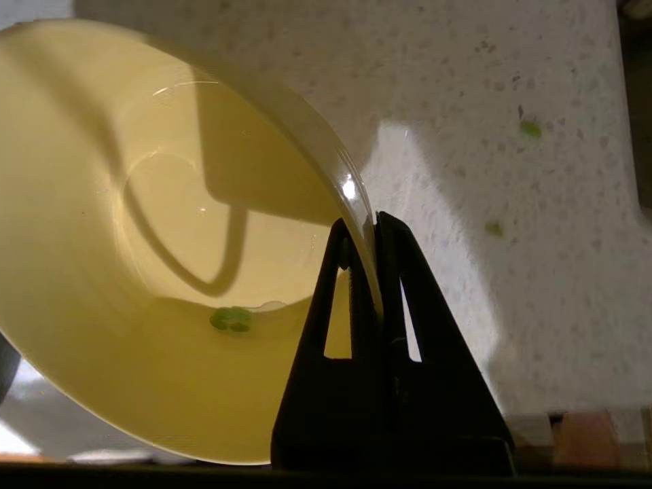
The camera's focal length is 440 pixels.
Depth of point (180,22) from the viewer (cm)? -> 17.2 cm.
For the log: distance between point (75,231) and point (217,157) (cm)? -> 6.5 cm.
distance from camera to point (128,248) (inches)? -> 7.4 in.
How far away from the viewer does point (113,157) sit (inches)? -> 6.6 in.
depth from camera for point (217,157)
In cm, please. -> 16.3 cm.
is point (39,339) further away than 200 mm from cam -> No.
